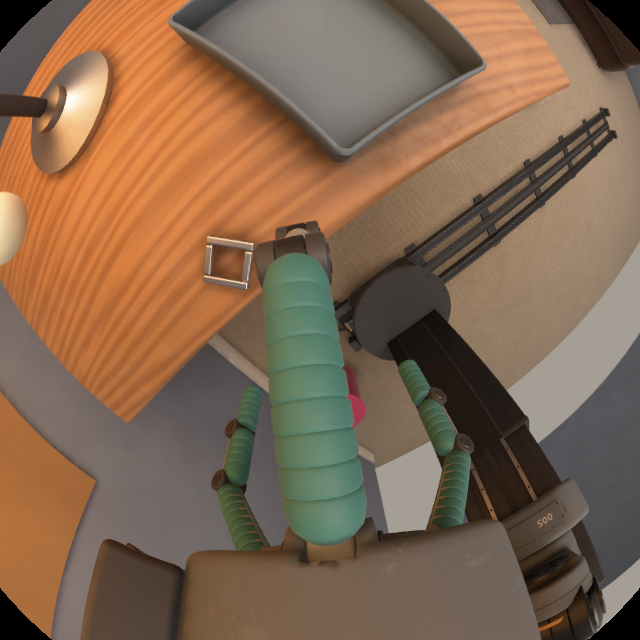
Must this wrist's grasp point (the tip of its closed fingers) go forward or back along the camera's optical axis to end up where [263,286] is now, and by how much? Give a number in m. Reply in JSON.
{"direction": "back", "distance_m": 0.118}

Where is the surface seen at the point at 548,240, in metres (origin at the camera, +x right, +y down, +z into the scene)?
(1.453, -0.506, 1.074)

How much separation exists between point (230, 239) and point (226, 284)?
0.051 m

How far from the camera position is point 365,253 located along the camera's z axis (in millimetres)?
1111

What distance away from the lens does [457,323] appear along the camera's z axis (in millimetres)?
1319

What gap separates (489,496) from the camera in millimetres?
380

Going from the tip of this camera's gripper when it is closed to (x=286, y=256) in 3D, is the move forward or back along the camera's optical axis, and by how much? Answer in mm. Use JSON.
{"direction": "back", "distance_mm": 120}

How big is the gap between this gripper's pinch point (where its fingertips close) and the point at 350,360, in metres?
1.247

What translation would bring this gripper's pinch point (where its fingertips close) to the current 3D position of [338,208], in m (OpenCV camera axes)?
(0.018, -0.133, 0.070)

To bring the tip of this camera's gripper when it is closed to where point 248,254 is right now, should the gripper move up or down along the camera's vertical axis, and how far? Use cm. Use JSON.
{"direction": "up", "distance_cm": 8.4}

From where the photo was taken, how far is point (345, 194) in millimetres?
239

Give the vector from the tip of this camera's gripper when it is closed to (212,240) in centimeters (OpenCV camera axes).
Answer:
(-11.5, -10.0, 6.4)

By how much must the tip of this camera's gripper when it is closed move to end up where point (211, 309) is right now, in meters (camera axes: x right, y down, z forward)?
(-0.136, -0.029, 0.117)

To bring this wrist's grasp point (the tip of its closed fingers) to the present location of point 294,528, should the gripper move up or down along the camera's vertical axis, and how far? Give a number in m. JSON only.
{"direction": "down", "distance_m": 0.021}

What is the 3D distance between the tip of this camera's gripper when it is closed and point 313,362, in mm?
131

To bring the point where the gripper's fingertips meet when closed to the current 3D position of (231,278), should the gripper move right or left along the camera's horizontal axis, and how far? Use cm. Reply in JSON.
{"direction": "left", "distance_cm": 10.0}

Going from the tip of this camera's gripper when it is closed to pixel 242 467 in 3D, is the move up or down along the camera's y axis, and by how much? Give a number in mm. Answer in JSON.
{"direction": "down", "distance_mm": 72}

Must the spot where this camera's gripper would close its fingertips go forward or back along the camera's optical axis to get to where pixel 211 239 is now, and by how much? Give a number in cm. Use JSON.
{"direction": "forward", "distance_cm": 6.3}

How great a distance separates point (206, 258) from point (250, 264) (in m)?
0.050

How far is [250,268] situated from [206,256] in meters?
0.051
